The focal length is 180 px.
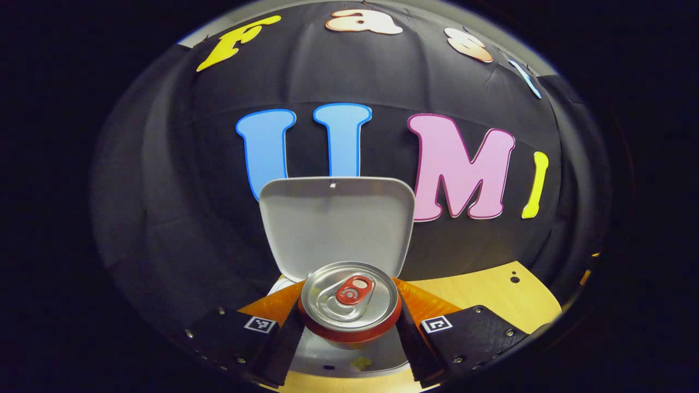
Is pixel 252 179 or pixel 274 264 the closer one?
pixel 252 179

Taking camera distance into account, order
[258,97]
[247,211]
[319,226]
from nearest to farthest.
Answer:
1. [319,226]
2. [258,97]
3. [247,211]

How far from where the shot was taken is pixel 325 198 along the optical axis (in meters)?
0.203

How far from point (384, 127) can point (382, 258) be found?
0.314 m

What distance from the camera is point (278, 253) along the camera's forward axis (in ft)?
0.790

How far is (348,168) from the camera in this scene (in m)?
0.402

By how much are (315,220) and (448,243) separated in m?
0.463

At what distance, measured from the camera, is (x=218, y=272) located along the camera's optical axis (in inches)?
21.43

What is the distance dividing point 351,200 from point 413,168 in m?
0.258

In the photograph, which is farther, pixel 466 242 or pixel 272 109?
pixel 466 242

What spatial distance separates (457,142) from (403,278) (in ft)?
1.805

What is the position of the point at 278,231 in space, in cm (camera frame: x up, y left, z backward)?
(-4.9, 9.7, -22.4)

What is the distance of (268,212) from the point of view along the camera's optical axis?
0.210 m

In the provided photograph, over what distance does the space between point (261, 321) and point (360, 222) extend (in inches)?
6.80

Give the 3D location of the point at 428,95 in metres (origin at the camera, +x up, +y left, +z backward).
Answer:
(0.292, -0.193, -0.320)

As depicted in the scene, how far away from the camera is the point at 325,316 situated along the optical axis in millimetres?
87

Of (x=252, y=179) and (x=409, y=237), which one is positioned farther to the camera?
(x=252, y=179)

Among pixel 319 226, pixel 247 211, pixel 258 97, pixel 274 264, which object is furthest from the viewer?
pixel 274 264

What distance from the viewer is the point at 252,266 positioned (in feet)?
1.894

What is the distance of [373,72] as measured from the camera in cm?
31.3

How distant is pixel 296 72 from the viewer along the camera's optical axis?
0.309m

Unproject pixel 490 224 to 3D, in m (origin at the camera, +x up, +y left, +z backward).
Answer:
(-0.087, -0.463, -0.434)
